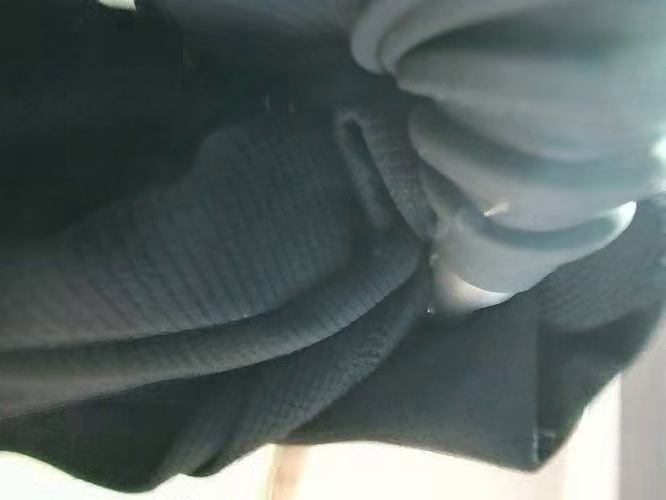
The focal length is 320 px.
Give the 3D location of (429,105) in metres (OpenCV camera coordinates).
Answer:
(0.017, -0.030, 0.061)

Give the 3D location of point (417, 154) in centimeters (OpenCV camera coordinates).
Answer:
(1.5, -2.2, 6.5)

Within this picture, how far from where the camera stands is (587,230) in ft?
0.178

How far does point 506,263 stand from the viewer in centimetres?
6.1

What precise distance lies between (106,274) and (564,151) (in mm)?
76

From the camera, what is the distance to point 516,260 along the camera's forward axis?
0.061m

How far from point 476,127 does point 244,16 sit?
1.88 inches

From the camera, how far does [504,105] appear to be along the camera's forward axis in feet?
0.155

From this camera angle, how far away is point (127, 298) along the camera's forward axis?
5.9 centimetres

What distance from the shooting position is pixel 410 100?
0.067m

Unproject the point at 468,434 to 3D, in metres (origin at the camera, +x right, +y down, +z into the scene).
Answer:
(0.028, 0.037, 0.071)

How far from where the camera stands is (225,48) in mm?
69

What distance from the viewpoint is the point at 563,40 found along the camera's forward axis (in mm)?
39

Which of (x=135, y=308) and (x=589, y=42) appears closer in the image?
(x=589, y=42)

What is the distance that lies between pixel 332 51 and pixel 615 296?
77 mm

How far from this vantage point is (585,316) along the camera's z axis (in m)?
0.074

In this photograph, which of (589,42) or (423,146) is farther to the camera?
(423,146)

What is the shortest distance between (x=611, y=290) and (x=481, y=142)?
46 millimetres

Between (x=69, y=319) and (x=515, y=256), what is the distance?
0.081 metres

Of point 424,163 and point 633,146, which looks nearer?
point 633,146
